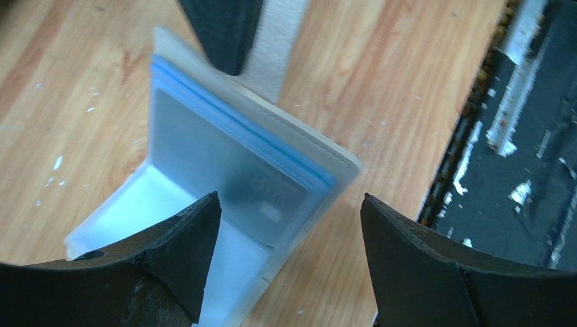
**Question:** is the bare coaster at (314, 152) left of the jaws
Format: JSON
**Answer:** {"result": null}

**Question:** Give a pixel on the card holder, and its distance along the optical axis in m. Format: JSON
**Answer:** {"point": [224, 157], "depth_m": 0.133}

